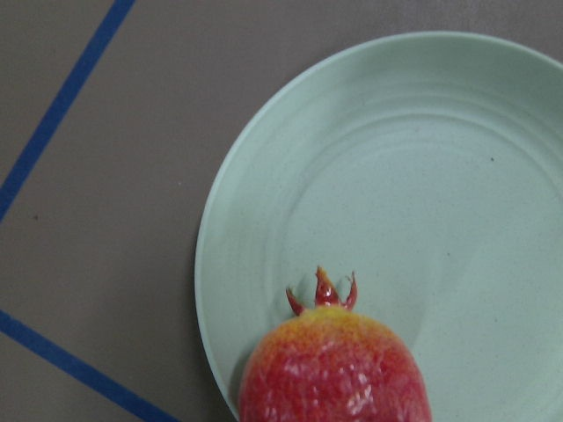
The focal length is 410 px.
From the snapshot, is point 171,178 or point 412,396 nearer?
point 412,396

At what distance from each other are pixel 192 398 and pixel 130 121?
0.152 m

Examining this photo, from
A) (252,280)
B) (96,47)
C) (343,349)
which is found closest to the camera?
(343,349)

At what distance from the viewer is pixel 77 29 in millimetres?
223

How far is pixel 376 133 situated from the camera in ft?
0.692

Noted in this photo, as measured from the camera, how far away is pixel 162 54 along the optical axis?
22.0 cm

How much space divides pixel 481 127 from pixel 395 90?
4.9 centimetres

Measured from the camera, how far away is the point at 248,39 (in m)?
0.218

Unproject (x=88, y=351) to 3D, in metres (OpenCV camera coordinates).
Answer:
(-0.103, 0.076, 0.217)

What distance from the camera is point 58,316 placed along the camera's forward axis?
21.8cm

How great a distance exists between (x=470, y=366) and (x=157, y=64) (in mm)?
228

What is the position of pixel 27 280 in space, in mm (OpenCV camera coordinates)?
(-137, 38, 219)

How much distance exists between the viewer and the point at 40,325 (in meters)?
0.218

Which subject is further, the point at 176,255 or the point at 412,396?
the point at 176,255

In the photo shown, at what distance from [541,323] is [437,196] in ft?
0.273

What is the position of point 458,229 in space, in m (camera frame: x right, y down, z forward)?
(0.091, 0.011, 0.208)

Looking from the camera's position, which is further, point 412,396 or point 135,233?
point 135,233

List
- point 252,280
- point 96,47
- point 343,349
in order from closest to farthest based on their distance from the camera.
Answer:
point 343,349, point 252,280, point 96,47

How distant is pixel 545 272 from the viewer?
20.7 centimetres

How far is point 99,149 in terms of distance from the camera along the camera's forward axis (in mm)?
219

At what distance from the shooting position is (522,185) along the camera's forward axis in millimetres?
208

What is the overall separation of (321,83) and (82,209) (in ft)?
0.468

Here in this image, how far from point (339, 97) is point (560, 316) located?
15.8 cm
